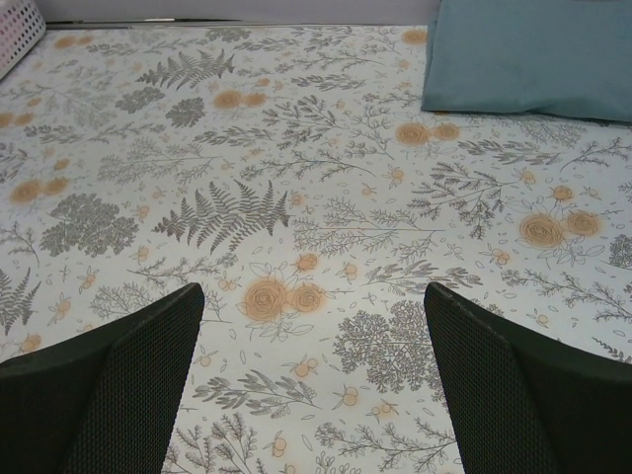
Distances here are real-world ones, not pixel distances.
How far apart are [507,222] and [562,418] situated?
14.15 inches

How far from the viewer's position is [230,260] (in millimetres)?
404

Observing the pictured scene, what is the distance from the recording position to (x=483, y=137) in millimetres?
450

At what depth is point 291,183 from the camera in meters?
0.45

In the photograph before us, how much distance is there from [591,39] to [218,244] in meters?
0.52

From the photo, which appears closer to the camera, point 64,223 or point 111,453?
point 111,453

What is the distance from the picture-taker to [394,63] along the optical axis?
54.1 cm

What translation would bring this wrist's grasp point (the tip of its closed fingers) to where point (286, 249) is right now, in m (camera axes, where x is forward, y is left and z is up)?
(0.254, 0.029, 0.011)

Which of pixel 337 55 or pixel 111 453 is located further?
pixel 337 55

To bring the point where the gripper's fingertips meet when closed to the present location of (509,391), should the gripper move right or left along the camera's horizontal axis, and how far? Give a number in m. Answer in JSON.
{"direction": "right", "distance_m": 0.043}

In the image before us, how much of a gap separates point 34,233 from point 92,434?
0.48 meters

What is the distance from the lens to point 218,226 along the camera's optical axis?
0.43m

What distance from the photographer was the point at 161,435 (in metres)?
0.11

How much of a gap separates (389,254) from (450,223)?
0.07 m

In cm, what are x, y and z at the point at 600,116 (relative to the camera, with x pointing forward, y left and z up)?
(43.1, -32.0, 14.1)

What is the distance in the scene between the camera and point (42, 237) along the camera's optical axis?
0.45 metres

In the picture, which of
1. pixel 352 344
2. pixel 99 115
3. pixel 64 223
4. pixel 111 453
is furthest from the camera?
pixel 99 115

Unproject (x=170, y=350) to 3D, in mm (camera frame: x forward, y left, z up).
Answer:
(115, 44, -32)

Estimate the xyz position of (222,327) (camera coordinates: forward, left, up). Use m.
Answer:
(0.366, 0.089, -0.081)

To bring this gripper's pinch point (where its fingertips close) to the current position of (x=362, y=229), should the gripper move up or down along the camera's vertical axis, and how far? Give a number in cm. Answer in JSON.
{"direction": "up", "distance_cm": 3.2}

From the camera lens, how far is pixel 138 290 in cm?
39.8

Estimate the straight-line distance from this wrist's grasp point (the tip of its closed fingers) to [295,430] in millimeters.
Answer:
212

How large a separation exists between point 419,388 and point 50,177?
51.3 centimetres

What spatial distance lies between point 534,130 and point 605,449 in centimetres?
46.8

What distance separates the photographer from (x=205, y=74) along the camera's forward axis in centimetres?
58.2

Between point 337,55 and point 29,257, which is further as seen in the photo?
point 337,55

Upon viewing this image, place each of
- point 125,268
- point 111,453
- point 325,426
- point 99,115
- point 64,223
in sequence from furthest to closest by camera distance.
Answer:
1. point 99,115
2. point 64,223
3. point 125,268
4. point 325,426
5. point 111,453
